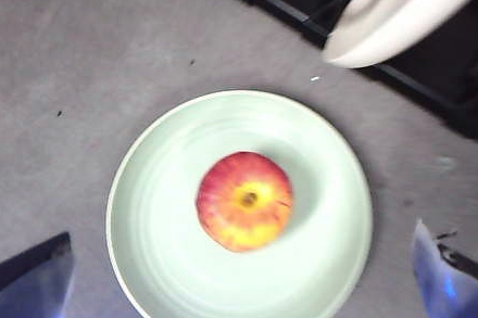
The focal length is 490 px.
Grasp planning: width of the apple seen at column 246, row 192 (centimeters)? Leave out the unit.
6.6

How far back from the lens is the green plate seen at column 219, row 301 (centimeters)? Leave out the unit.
37.6

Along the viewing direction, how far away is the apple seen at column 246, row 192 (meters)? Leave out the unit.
0.331

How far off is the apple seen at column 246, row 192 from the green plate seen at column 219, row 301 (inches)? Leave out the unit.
3.9

